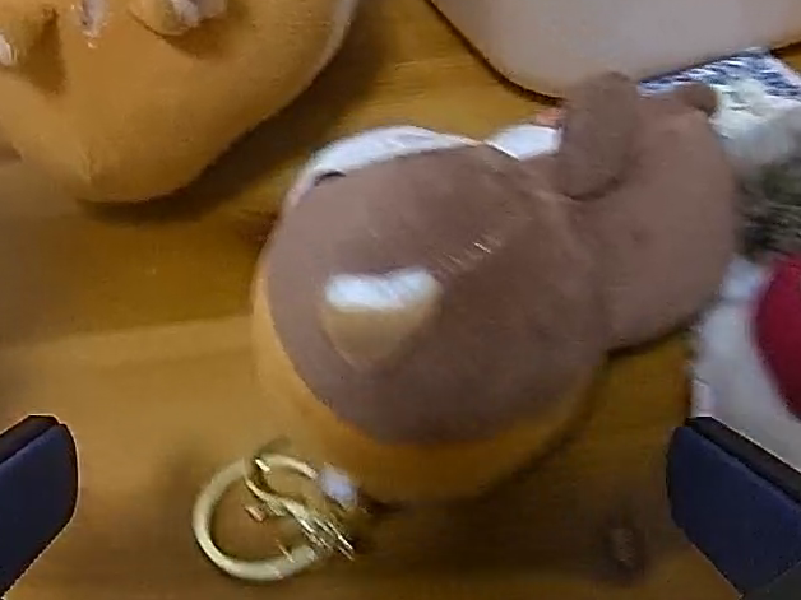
1. Grasp planning: width of the brown plush at (476,311), in mm? A rough figure will do. Write numbers in words.
Fifty-four millimetres
2. From where this photo was taken, how far away is the brown plush at (476,311), in mm? A rough figure will do. Write numbers in words.
One hundred forty millimetres
